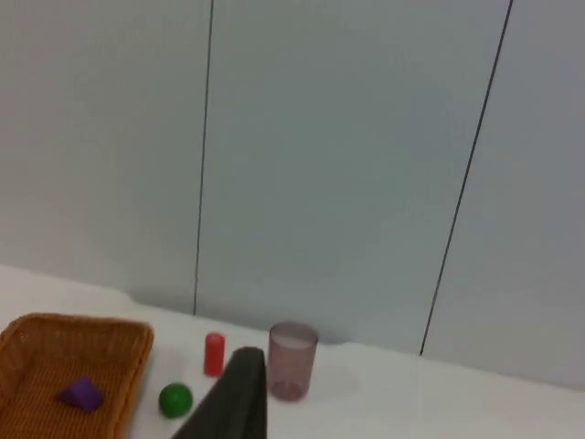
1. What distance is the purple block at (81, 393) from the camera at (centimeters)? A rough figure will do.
71 cm.
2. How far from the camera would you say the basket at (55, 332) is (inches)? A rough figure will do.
31 in.
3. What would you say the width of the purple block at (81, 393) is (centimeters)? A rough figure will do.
5 cm.
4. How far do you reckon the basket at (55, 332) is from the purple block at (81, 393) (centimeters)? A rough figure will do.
13 cm.
